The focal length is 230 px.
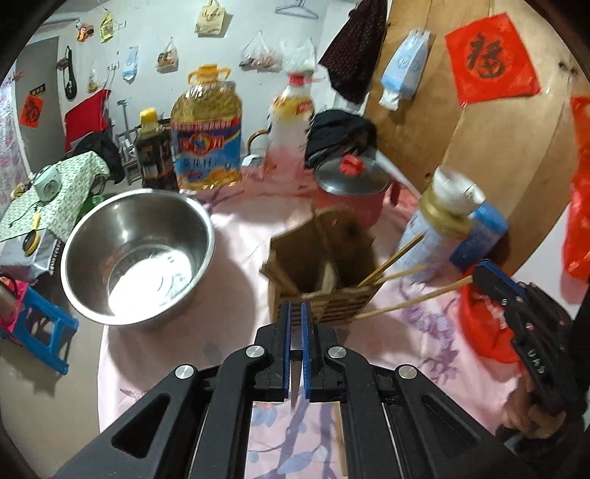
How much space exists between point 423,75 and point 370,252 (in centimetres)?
85.2

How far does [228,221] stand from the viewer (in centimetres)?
49.4

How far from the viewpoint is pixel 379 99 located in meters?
0.91

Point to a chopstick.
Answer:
(414, 301)

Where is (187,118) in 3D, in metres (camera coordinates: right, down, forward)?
(-0.224, -0.273, 0.369)

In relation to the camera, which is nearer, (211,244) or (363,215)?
(211,244)

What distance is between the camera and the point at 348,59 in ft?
2.75

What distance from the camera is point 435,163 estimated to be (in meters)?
0.67

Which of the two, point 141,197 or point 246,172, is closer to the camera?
point 141,197

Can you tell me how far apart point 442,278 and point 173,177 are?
25.63 inches

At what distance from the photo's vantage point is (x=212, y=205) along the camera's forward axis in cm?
51.0

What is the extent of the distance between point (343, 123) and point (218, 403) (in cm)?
108.2

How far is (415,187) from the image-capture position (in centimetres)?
79.7

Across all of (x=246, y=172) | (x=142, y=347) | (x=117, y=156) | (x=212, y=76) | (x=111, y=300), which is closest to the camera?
(x=142, y=347)

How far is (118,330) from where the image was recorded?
0.913 ft

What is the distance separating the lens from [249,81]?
1.81 metres

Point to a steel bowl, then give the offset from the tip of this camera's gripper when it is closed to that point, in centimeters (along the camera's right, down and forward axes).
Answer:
[138,254], offset (-31.9, -2.7, 25.0)

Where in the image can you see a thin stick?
(294,383)

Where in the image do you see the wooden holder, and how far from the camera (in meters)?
[324, 280], 0.285 meters

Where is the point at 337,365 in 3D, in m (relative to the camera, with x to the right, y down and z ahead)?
(0.014, 0.040, 0.071)

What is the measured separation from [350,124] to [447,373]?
0.99 metres
